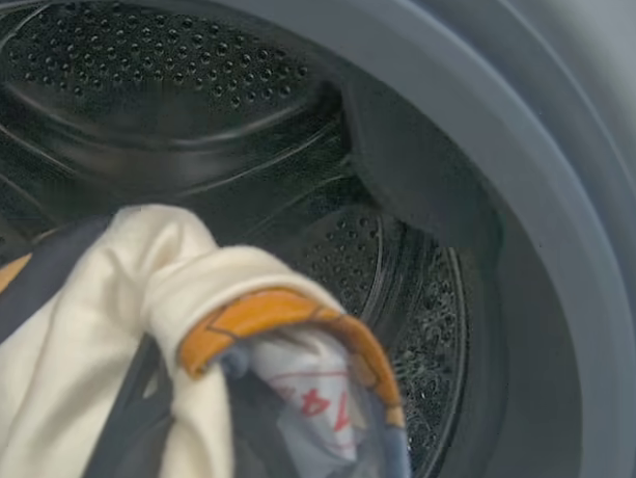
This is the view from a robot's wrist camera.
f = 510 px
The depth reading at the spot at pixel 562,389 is 148 mm.
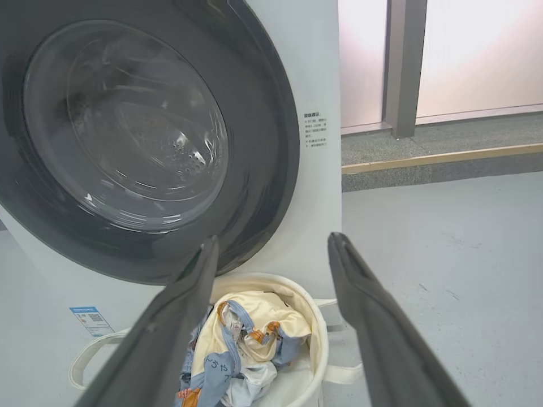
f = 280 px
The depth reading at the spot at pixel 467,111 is 1281 mm.
